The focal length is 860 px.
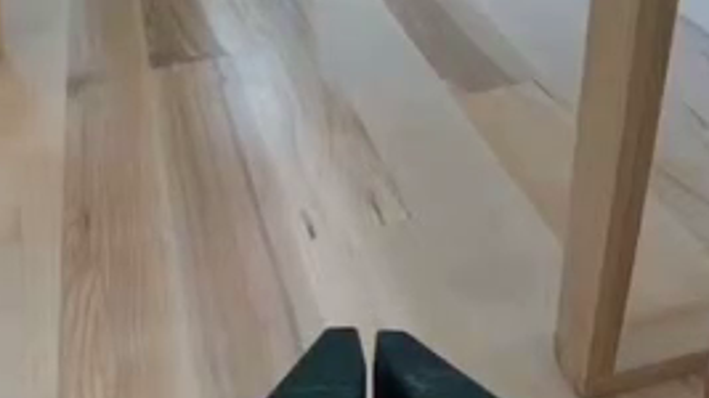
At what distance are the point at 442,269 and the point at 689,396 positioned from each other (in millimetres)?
90

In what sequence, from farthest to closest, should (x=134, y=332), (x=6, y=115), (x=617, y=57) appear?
1. (x=6, y=115)
2. (x=134, y=332)
3. (x=617, y=57)

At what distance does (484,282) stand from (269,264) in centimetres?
7.7

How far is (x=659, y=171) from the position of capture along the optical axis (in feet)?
1.120

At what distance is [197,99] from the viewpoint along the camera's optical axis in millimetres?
423

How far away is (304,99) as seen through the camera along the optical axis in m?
0.415

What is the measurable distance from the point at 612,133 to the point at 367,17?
294 mm

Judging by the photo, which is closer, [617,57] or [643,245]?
[617,57]

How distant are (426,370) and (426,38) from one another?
0.383 m

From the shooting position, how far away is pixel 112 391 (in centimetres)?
26.7

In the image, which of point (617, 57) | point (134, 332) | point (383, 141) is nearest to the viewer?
point (617, 57)

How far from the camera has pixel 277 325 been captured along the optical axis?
0.940ft

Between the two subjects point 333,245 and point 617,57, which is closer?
point 617,57

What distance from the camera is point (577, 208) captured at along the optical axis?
0.769ft

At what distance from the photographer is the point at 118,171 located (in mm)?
376

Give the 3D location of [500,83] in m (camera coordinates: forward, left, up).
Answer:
(0.413, -0.068, 0.054)

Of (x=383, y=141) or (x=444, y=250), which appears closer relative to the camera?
(x=444, y=250)

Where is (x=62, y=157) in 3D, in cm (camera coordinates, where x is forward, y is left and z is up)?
(38.8, 13.5, 1.9)

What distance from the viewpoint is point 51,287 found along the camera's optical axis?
312 millimetres

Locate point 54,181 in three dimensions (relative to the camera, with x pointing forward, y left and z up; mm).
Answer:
(373, 134, 8)

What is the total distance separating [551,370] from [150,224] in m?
0.167

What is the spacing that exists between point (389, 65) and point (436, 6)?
71 millimetres

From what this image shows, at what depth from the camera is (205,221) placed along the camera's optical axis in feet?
1.114
